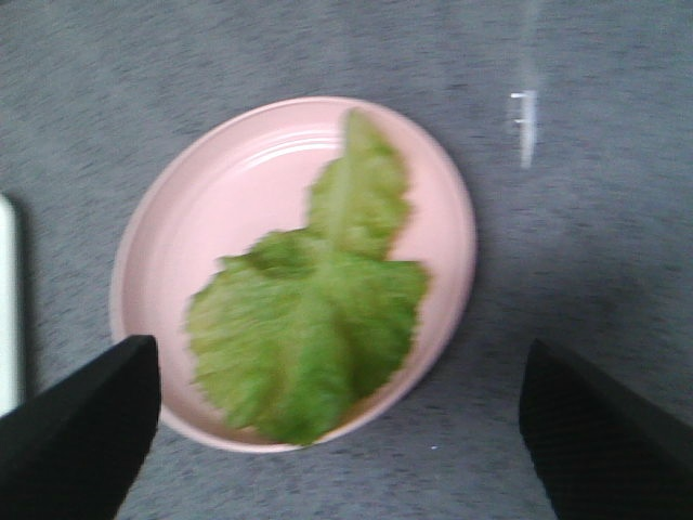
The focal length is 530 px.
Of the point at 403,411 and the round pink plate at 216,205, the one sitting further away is the round pink plate at 216,205.
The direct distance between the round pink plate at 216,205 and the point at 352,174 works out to 9.7 cm.
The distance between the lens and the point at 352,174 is 29.3 cm.
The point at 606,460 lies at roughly 8.7 cm from the camera.
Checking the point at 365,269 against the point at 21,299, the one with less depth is the point at 365,269.
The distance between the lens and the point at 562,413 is 10.1 cm.
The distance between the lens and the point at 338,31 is 38.1 cm.
